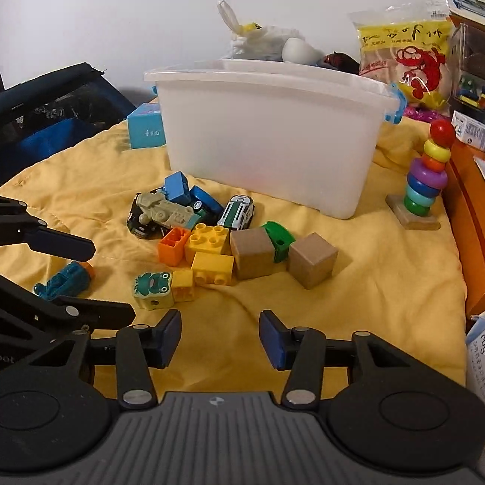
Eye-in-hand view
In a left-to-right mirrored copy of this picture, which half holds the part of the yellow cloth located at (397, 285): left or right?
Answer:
Left
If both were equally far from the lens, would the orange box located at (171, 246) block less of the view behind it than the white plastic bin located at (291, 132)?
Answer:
Yes
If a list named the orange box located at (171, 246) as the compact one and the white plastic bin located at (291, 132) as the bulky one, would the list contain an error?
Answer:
No
